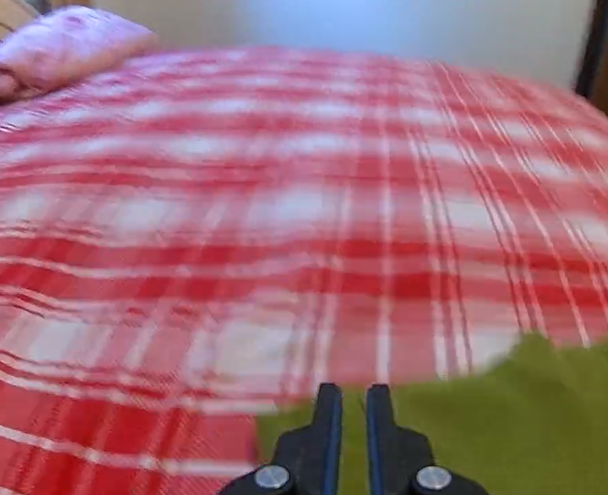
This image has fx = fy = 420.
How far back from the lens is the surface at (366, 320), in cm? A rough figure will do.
28cm

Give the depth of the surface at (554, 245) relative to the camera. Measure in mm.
360mm

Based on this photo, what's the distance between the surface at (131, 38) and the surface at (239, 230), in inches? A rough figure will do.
45in

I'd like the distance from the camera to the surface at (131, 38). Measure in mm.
1147mm

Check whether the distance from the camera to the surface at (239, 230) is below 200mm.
No

